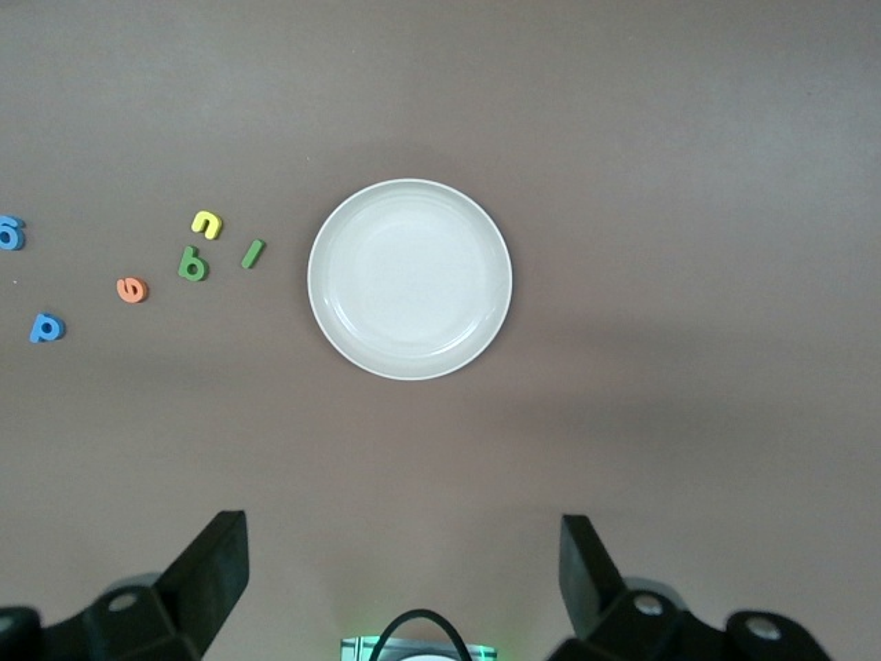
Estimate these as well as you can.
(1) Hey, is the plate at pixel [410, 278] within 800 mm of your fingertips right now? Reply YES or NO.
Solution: YES
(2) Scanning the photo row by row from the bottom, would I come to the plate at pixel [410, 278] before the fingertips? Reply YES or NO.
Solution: NO
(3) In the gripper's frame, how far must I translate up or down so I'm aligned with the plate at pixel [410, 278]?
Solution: 70 mm up
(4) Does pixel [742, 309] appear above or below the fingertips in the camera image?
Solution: above
